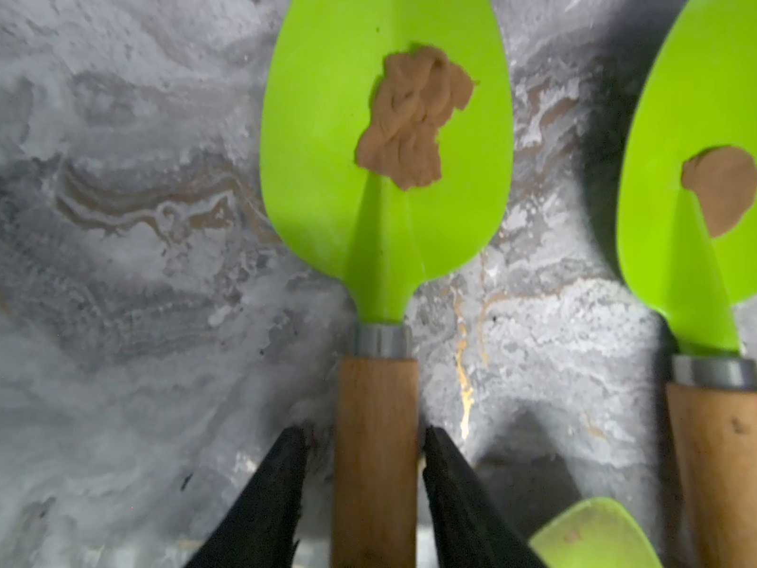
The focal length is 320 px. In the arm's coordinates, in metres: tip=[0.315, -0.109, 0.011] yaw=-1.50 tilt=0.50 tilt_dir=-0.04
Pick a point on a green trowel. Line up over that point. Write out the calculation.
Green trowel: at (386, 256)
Where the gripper would land: (369, 448)
Offset right in the picture ≈ 0.004 m
Offset up in the picture ≈ 0.054 m
Picture right, in the arm's axes = (cos(yaw), sin(yaw)) = (cos(-1.50), sin(-1.50)) = (0.071, -0.997)
Picture up, in the arm's axes = (-sin(yaw), cos(yaw)) = (0.997, 0.071)
Move = offset right × picture right + offset up × picture up = 0.004 × (0.071, -0.997) + 0.054 × (0.997, 0.071) = (0.054, 0.000) m
New position = tip + move = (0.315, -0.109) + (0.054, 0.000) = (0.369, -0.109) m
Distance to move = √(0.054² + 0.000²) = 0.054 m
Lined up before moving (within 0.02 m)? 0.054 ≥ 0.02, so no
